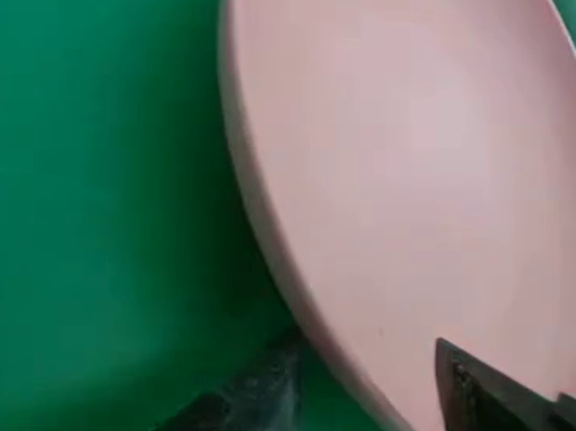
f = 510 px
(1) Determine the left-right offset of the pink plate at 438,178 from the fingertips. In centimetres, please. Format: JSON Positive means right.
Solution: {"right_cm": 3.3}
(2) If the end effector travels 4 centimetres straight along where it's pointed, does it stop short of the pink plate at 438,178? Format: JSON
Solution: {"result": true}
(3) In the camera's picture, would you move the gripper up or down to point at the pink plate at 438,178? Format: JSON
Solution: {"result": "up"}
